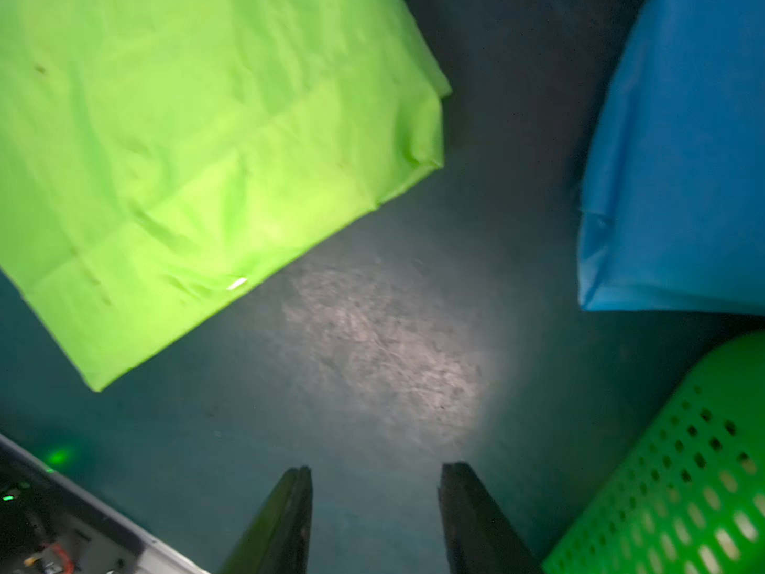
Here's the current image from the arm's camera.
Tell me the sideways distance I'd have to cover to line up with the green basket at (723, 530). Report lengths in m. Right 0.103 meters
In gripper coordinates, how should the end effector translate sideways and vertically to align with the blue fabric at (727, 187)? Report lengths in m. Right 0.112 meters, up 0.067 meters
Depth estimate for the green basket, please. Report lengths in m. Approx. 0.106 meters
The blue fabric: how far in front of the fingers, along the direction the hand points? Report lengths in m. Approx. 0.056 meters
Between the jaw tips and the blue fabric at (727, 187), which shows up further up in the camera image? The blue fabric at (727, 187)
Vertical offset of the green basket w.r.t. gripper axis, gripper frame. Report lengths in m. Down 0.018 meters
